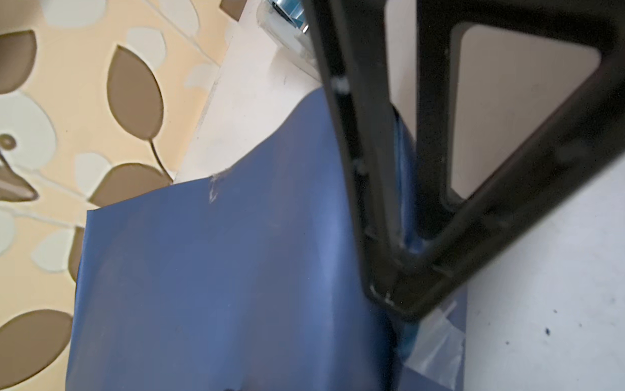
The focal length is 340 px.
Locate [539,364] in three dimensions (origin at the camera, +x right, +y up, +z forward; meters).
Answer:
(0.077, -0.054, 0.108)

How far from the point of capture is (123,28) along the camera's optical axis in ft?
1.599

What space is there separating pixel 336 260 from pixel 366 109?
0.035m

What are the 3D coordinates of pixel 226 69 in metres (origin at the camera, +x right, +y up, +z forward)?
(-0.125, 0.168, 0.509)

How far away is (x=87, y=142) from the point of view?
1.503 ft

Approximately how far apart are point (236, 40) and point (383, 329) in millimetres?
524

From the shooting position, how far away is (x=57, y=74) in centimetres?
44.1

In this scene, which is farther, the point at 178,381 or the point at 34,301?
the point at 34,301

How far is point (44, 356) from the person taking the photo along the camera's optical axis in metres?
0.421

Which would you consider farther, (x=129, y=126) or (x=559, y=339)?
(x=129, y=126)

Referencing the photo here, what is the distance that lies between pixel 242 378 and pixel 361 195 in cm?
6.2

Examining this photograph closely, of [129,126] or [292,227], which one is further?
[129,126]

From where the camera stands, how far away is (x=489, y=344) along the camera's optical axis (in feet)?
0.399

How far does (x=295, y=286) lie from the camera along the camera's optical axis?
0.288ft

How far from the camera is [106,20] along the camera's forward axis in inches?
18.70

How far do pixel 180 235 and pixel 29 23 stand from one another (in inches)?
17.17

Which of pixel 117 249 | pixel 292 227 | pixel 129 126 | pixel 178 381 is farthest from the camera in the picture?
pixel 129 126

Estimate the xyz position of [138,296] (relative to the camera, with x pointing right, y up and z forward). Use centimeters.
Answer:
(-8.4, -4.7, 16.2)

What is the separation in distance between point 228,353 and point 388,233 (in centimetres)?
6.7

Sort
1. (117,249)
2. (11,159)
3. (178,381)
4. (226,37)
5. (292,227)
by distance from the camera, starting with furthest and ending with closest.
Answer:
(226,37) → (11,159) → (117,249) → (178,381) → (292,227)

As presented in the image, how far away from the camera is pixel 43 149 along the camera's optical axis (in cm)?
43.0

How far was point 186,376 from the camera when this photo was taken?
11.6 cm

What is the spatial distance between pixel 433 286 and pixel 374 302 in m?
0.017
